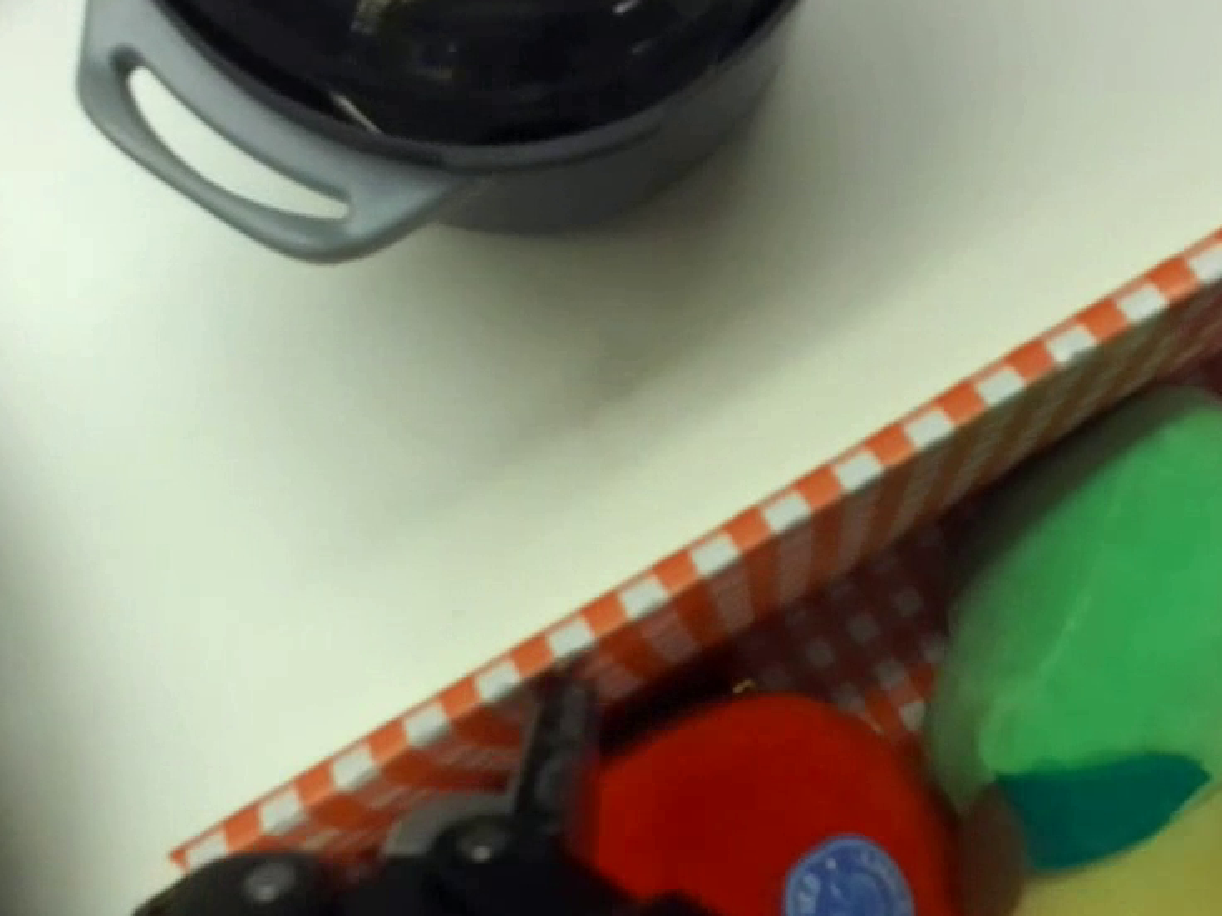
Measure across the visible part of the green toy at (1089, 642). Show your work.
Real span ~ 6.0 cm
Edges: (994, 496), (1191, 799)
Apparent span = sqrt((1191 - 994)**2 + (799 - 496)**2) = 361 px
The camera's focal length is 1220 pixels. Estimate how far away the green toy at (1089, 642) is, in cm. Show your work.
Depth = focal length * real span / apparent span = 1220 * 6.0 / 361 = 20.3 cm
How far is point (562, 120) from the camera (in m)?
0.169
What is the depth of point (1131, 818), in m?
0.193
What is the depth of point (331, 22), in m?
0.166
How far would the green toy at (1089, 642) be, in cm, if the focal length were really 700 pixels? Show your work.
Depth = focal length * real span / apparent span = 700 * 6.0 / 361 = 11.6 cm
